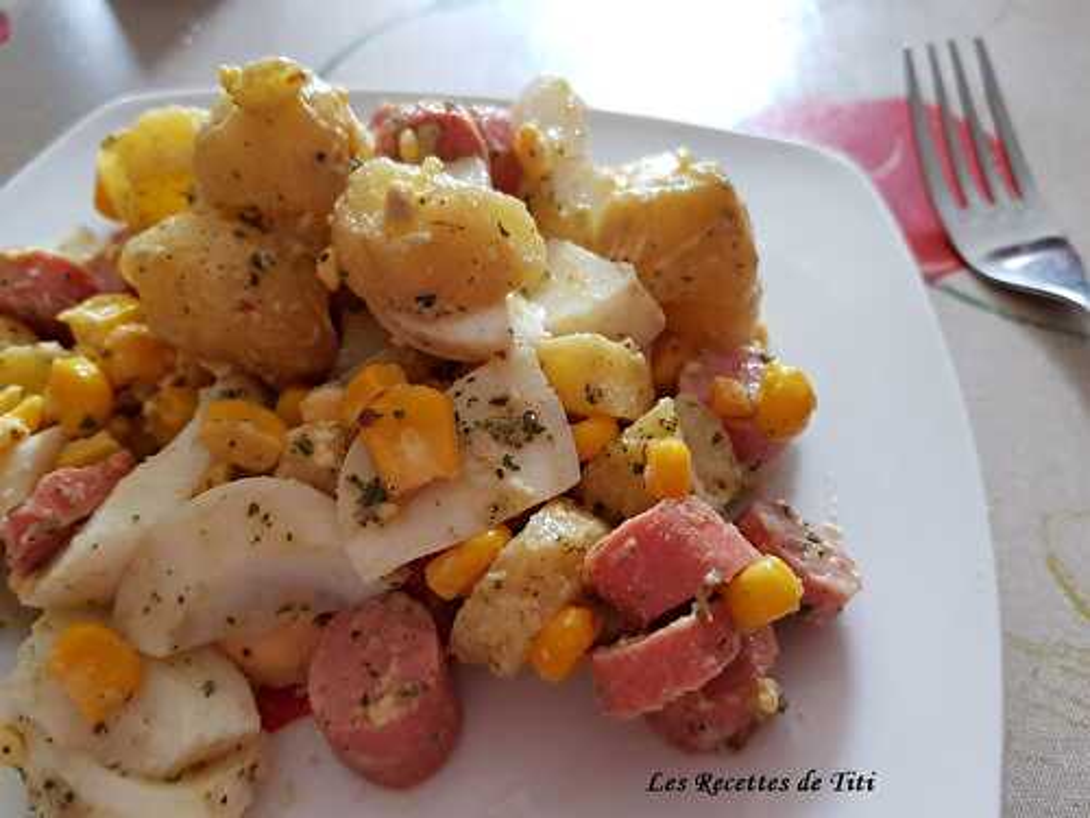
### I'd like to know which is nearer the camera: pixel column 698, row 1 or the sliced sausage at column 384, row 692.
The sliced sausage at column 384, row 692.

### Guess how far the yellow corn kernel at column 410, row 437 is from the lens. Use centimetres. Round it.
28 cm.

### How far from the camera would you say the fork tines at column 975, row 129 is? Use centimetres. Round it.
39 cm.

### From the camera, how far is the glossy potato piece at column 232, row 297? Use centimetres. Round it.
29 cm.

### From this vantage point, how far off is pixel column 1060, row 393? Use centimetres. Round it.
35 cm.

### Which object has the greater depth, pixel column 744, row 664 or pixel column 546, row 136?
Pixel column 546, row 136.

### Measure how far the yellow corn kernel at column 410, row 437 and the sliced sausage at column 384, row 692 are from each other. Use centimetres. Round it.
4 cm.

